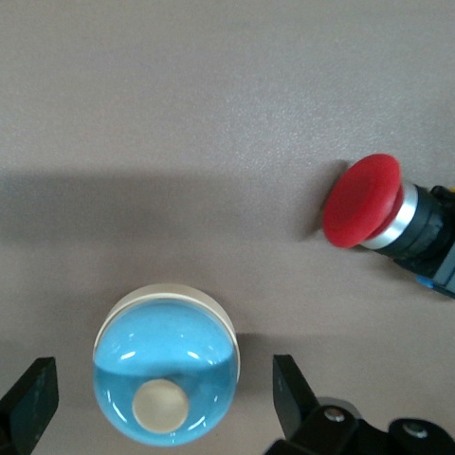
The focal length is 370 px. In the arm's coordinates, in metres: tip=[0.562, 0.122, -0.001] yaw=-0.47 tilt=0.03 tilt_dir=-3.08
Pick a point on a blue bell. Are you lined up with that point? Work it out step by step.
Blue bell: at (165, 378)
Going straight down, the gripper lands at: (164, 362)
Error right in the image ~ 0.004 m
Error up in the image ~ 0.011 m (measured in the arm's xy plane; from this camera angle, the point appears below the landing spot)
Image right, in the arm's axes = (cos(yaw), sin(yaw)) = (cos(-0.47), sin(-0.47)) = (0.892, -0.453)
Image up, in the arm's axes = (-sin(yaw), cos(yaw)) = (0.453, 0.892)
Move = error right * image right + error up * image up = 0.004 * (0.892, -0.453) + 0.011 * (0.453, 0.892) = (0.009, 0.008) m
New position = tip + move = (0.562, 0.122) + (0.009, 0.008) = (0.571, 0.130) m
Distance to move = sqrt(0.009**2 + 0.008**2) = 0.012 m
Lined up (within 0.02 m)? 0.012 < 0.02, so yes
